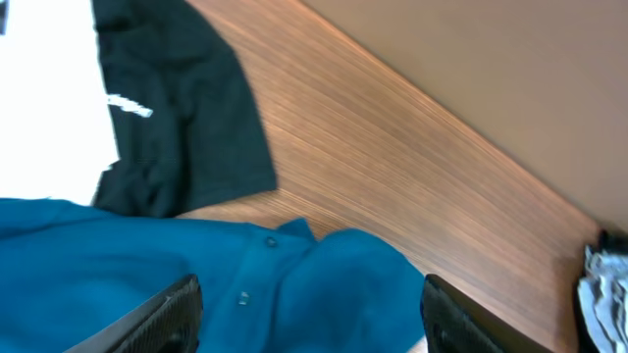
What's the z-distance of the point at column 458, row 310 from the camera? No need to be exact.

0.07 metres

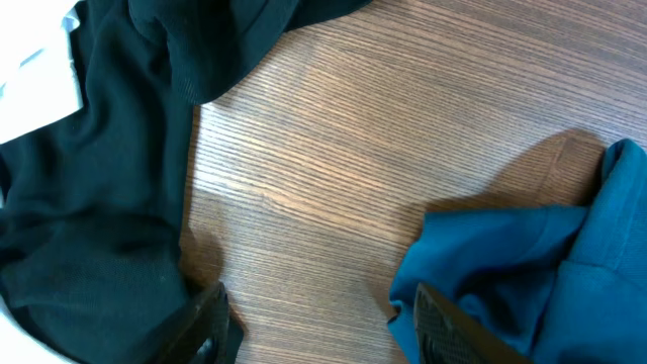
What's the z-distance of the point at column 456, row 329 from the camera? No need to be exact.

0.07 metres

